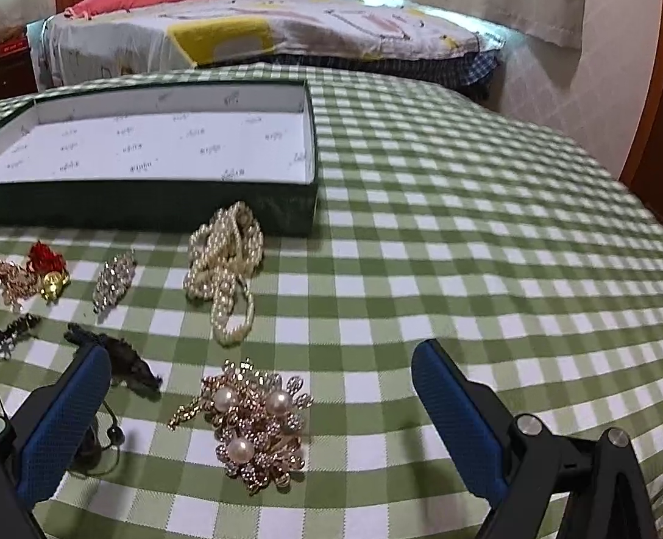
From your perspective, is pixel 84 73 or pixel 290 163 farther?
pixel 84 73

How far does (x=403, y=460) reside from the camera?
0.409 feet

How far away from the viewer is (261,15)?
646mm

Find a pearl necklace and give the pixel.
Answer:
[227, 271]

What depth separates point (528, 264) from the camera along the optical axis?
0.719ft

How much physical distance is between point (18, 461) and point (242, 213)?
0.160 meters

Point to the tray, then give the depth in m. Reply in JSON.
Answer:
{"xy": [124, 200], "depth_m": 0.185}

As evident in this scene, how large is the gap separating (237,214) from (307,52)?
2.250ft

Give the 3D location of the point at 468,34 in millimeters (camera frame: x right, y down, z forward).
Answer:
(599, -902, 1206)

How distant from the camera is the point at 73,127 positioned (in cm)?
31.1

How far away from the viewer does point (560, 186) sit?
0.318 metres

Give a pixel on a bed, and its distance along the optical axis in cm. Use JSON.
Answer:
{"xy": [270, 27], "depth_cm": 62.1}

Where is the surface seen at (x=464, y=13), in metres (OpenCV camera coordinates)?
(0.643, -1.072, 1.275)

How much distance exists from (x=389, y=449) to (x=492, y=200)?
8.51 inches

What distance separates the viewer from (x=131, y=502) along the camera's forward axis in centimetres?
9.6

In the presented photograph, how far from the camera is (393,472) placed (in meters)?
0.121

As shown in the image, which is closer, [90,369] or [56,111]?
[90,369]

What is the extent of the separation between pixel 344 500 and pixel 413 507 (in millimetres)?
25

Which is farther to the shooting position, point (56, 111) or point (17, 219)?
point (56, 111)

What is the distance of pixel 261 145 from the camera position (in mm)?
294
